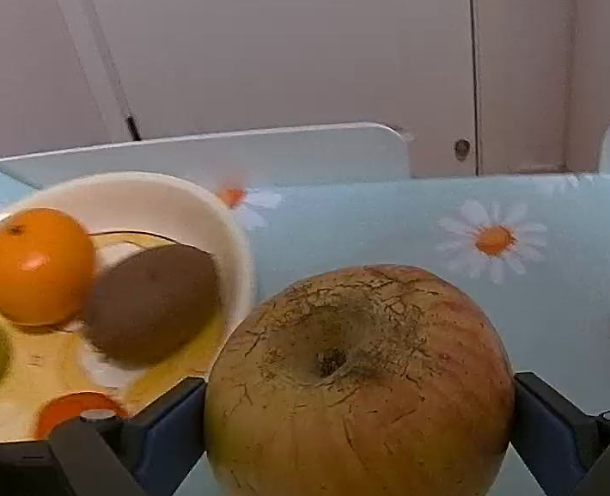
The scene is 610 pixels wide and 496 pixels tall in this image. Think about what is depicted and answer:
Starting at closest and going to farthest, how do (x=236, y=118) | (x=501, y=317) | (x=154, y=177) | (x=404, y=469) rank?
(x=404, y=469) → (x=501, y=317) → (x=154, y=177) → (x=236, y=118)

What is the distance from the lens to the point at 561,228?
0.991 ft

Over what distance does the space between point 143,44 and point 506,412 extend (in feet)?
4.331

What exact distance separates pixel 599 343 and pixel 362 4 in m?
1.051

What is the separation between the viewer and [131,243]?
34.4 centimetres

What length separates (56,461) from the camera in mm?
89

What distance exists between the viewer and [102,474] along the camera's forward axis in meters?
0.083

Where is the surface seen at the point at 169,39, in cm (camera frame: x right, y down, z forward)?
(-29.0, -43.4, 128.0)

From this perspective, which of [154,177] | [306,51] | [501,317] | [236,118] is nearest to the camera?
[501,317]

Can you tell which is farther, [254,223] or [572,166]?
[572,166]

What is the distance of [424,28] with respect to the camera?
1.186 meters

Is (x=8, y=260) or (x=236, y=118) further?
(x=236, y=118)

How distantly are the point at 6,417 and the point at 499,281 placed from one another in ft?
0.789

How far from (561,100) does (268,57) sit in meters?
0.620

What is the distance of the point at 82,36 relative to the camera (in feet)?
4.203

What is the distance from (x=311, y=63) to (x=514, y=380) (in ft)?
4.002

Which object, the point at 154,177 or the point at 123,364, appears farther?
the point at 154,177

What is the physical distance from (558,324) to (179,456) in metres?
0.195

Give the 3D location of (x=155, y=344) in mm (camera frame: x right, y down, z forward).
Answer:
(-64, 41, 267)

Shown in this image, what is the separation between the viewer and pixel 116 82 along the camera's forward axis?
1368 mm

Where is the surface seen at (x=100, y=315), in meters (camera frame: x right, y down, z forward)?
(-0.087, 0.029, 0.264)

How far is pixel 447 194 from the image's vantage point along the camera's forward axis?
13.20 inches

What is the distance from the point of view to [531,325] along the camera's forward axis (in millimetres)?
266
